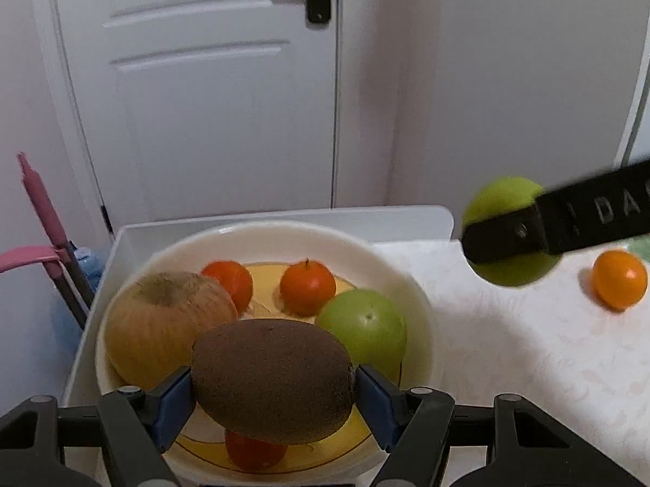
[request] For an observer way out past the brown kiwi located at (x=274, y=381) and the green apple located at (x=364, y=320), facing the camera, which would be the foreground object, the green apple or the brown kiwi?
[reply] The green apple
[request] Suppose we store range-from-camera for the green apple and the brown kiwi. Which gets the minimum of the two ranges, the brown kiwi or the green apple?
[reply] The brown kiwi
